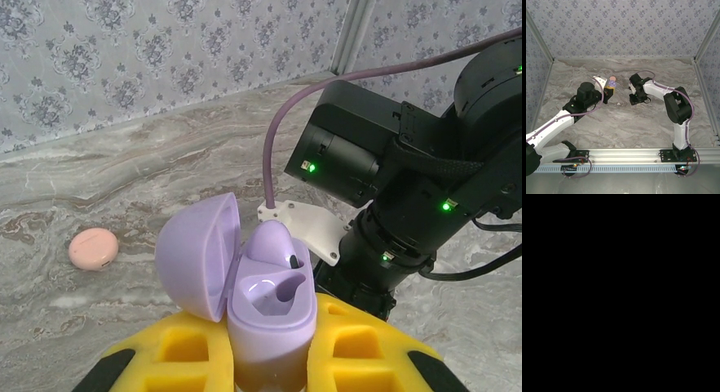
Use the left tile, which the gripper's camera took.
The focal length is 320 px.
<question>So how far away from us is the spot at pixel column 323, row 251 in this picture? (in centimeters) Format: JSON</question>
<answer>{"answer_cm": 25.7}</answer>
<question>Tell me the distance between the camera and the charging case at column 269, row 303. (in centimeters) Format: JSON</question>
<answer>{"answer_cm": 7.7}</answer>
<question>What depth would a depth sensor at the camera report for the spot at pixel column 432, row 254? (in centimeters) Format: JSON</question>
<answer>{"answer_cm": 22.6}</answer>
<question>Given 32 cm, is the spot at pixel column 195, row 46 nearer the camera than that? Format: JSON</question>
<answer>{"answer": false}</answer>
